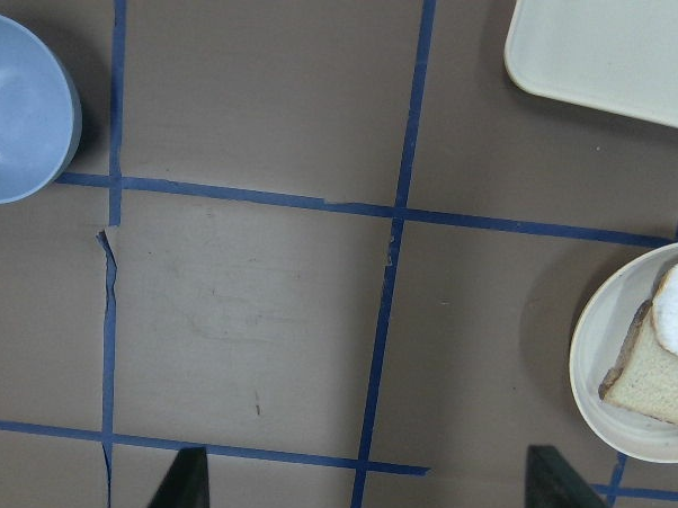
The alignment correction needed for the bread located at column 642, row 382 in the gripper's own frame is 10.4 inches to the right and 2.8 inches down.
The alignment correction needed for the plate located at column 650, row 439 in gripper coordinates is 11.1 inches to the right and 5.1 inches down.
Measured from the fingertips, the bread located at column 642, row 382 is 15.6 inches away.
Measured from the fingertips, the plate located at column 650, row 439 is 17.0 inches away.
